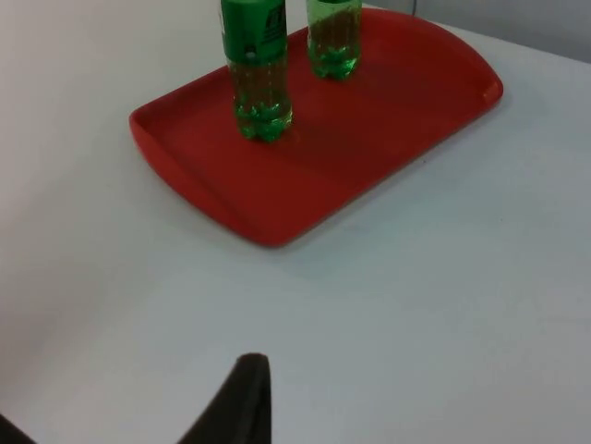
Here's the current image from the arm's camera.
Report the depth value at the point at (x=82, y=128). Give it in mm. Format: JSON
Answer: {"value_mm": 633}
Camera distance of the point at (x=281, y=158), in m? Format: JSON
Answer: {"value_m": 0.580}
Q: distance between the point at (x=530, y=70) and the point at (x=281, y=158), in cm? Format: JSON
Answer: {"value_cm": 32.2}
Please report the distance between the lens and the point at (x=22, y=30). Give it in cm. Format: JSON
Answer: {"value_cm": 78.2}
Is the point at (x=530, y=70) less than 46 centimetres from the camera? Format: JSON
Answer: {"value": false}
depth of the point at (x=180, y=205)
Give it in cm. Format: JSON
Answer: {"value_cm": 54.6}
